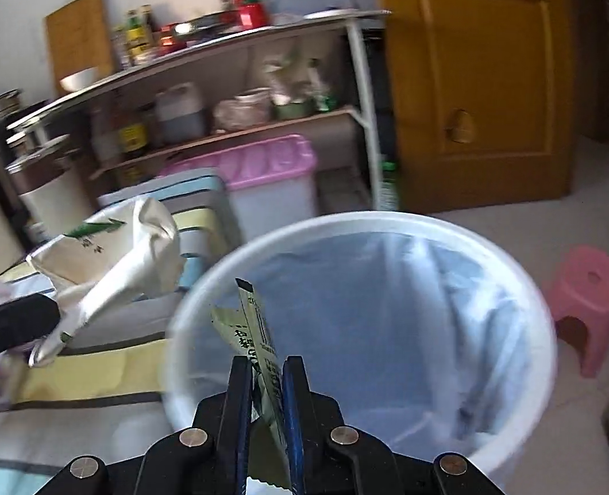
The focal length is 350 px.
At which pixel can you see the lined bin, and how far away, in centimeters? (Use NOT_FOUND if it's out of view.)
<381, 251>, 30.4 centimetres
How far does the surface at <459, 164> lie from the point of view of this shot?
117.0 centimetres.
